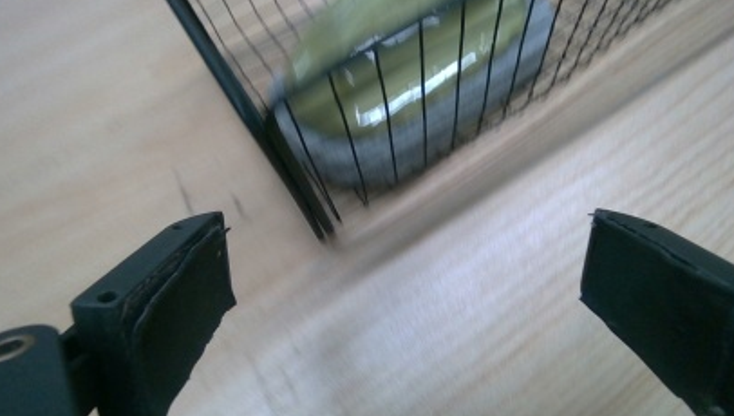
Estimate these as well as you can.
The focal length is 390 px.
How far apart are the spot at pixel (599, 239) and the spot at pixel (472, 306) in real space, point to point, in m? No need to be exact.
Somewhere around 0.07 m.
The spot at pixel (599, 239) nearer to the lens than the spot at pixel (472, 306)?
Yes
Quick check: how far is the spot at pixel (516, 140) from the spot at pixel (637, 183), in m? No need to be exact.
Best guess: 0.05 m.
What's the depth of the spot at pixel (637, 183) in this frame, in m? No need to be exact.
0.16 m or so.
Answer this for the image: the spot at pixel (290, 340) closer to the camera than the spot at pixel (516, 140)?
Yes
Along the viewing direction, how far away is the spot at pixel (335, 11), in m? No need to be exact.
About 0.16 m.
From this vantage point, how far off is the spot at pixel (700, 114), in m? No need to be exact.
Approximately 0.17 m.
